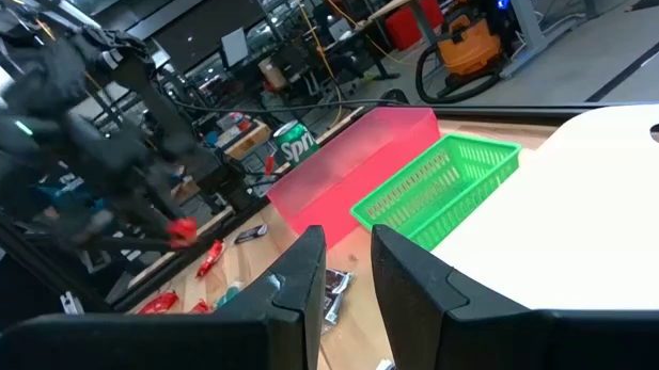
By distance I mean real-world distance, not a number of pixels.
**Question:** How far apart, point to point, are pixel (452,154) and pixel (637,228)?
**Answer:** 19.5 centimetres

**Question:** Nearer to camera: pixel (466,212), or pixel (637,228)?
**Answer:** pixel (637,228)

**Question:** Which one is more in the foreground, pixel (596,151) or pixel (452,154)?
**Answer:** pixel (596,151)

**Question:** Which of these two is further from the camera: pixel (613,131), pixel (329,18)?
**Answer:** pixel (329,18)

**Question:** What depth does the camera see pixel (263,211) at?
**Answer:** 73.1 centimetres

